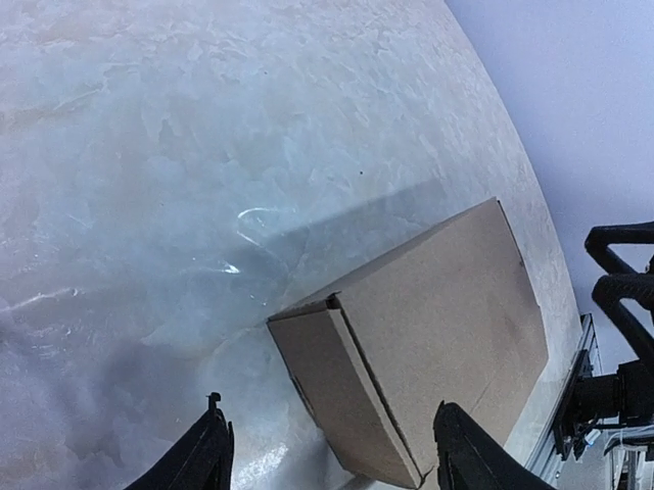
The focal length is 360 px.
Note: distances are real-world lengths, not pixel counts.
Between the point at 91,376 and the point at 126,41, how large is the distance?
167 millimetres

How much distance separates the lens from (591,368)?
0.455 m

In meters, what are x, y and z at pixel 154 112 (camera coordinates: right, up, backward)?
(-0.085, 0.066, -0.156)

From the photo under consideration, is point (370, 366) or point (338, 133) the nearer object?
point (370, 366)

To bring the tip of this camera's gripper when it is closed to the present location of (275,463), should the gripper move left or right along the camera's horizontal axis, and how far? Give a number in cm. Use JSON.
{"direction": "left", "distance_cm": 2.6}

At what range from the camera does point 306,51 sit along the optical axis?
239 millimetres

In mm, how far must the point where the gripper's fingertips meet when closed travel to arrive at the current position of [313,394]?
66

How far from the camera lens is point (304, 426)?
161 millimetres

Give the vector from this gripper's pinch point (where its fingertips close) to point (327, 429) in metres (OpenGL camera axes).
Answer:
(-0.002, -0.039, -0.066)

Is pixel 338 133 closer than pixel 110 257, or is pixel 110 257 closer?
pixel 110 257

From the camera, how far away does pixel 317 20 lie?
0.259 meters

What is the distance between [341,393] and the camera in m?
0.140

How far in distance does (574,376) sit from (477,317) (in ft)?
1.236

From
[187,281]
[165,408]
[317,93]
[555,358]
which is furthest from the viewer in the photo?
[555,358]

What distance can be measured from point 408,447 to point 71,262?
15.4 cm

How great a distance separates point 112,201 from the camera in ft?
0.441

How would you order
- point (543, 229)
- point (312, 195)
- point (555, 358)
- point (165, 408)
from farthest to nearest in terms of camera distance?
point (543, 229)
point (555, 358)
point (312, 195)
point (165, 408)

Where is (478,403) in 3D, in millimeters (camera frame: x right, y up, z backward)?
(79, -83, -167)

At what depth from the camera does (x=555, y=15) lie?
0.449 metres

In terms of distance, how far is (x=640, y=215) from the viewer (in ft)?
1.442

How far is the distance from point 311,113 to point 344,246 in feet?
0.292

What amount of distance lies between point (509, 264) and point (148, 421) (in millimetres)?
231

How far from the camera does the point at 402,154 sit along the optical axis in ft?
0.892

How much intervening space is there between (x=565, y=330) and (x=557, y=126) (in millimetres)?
342

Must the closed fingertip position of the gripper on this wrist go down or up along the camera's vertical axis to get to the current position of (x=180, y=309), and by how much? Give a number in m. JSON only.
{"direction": "up", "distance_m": 0.024}

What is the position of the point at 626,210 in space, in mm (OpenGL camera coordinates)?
(498, 58, -456)

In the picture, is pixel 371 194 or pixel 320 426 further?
pixel 371 194
